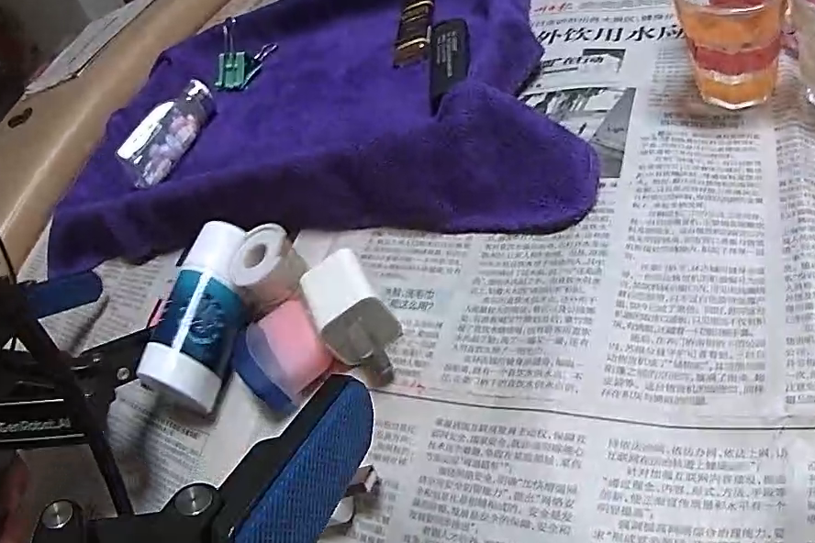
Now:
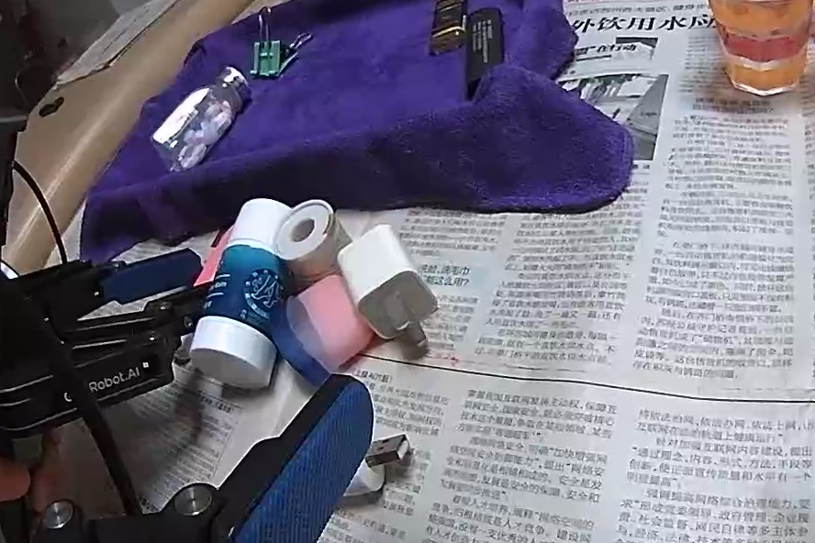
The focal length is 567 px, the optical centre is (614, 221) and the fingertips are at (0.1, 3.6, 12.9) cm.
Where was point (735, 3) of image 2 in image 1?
[705, 15]
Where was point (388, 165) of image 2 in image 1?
[350, 184]
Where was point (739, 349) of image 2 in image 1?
[710, 375]
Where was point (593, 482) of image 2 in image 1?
[564, 513]
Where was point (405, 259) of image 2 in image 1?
[367, 283]
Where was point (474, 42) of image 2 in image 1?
[439, 55]
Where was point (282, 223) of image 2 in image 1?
[236, 247]
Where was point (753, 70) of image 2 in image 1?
[723, 83]
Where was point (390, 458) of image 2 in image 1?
[359, 490]
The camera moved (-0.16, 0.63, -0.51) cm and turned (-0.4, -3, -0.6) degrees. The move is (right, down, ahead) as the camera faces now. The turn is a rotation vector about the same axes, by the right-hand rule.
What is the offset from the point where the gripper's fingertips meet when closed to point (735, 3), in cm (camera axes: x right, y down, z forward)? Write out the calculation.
Same point in image 1: (705, 15)
Lens distortion: too large to triangulate
Estimated depth ≈ 20.8 cm
Right of the camera ≈ 4.8 cm
Down from the camera ≈ -8.6 cm
Offset = (right, down, depth) − fingertips = (4.8, -8.6, 20.8) − (0.1, 3.6, 12.9) = (4.7, -12.2, 7.9) cm
Would closing now pinch that exact spot? no
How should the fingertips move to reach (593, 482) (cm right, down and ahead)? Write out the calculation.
Same point in image 1: (564, 513)
Lens distortion: too large to triangulate
Estimated depth ≈ 14.9 cm
Right of the camera ≈ -0.6 cm
Down from the camera ≈ 7.4 cm
Offset = (right, down, depth) − fingertips = (-0.6, 7.4, 14.9) − (0.1, 3.6, 12.9) = (-0.7, 3.8, 2.0) cm
Would closing now pinch that exact spot? no
